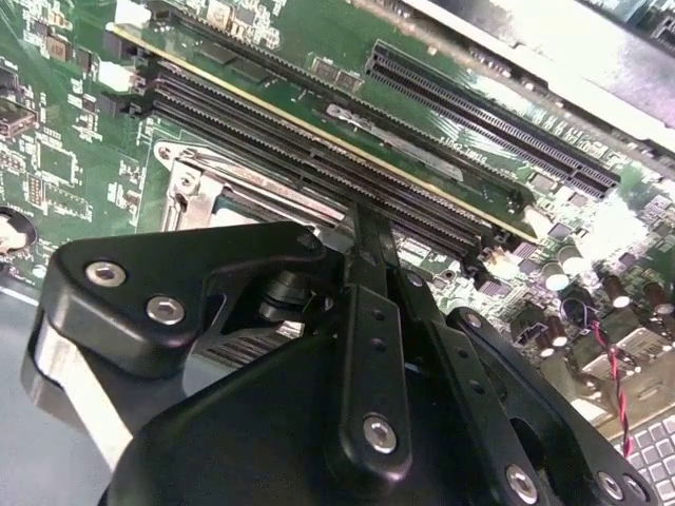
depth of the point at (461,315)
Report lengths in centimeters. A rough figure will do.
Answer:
About 12 centimeters.
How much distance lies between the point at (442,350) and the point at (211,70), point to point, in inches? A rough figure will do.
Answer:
About 4 inches.
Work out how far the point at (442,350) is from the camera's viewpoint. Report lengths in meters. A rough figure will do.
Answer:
About 0.09 meters.
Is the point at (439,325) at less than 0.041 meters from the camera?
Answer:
Nope.
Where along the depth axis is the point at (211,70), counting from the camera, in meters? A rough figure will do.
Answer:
About 0.12 meters.
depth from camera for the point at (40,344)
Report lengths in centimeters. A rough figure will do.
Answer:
About 7 centimeters.
